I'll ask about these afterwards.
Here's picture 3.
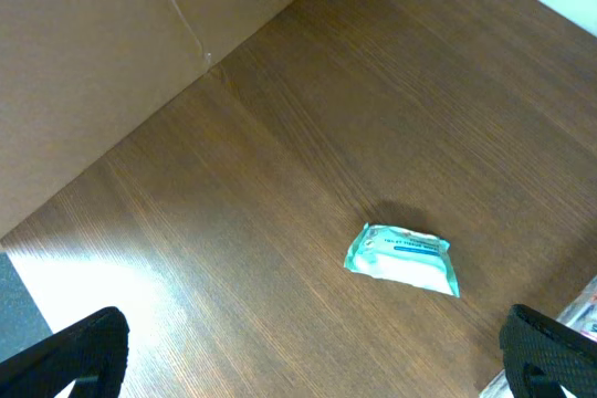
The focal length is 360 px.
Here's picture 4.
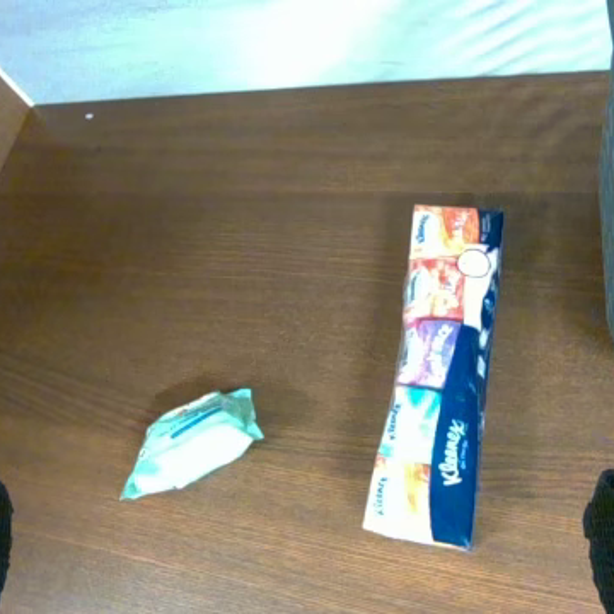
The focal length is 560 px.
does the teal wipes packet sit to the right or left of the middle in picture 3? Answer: right
